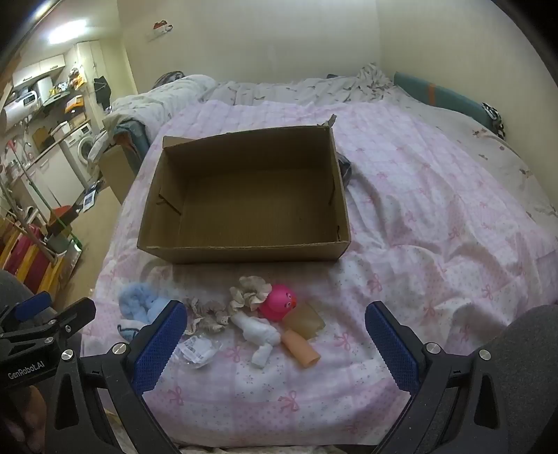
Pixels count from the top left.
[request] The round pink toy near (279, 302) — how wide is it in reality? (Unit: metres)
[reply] 0.032
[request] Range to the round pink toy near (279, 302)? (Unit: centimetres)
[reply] 23.2
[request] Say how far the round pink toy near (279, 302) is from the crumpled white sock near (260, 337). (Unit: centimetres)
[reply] 4.5
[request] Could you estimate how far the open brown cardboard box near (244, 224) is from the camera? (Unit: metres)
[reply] 0.351
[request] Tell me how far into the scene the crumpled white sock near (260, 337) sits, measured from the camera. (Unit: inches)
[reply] 8.5
